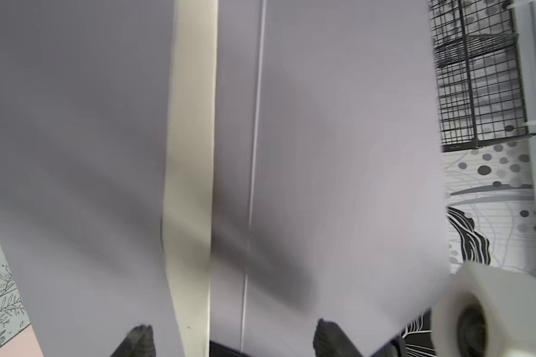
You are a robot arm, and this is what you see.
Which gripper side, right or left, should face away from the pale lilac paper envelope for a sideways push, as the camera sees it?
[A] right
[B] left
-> A
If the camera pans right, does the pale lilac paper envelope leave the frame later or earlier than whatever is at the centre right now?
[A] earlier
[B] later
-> A
